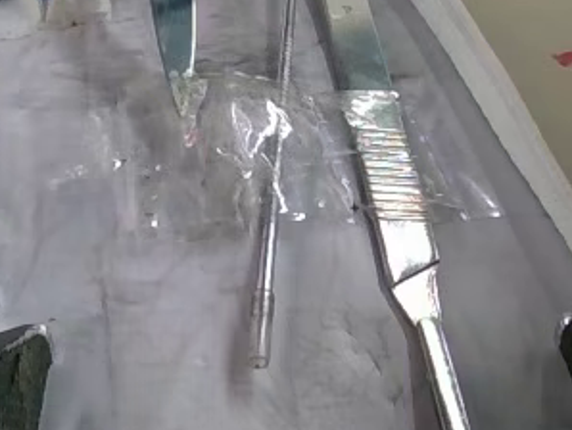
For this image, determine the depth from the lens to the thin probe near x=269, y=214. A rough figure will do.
The distance between the lens and the thin probe near x=269, y=214 is 5 inches.
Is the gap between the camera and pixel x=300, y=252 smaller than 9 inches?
Yep.
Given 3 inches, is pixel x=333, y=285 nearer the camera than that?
Nope.
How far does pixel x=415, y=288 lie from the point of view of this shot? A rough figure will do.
In this image, the depth of pixel x=415, y=288 is roughly 4 inches.
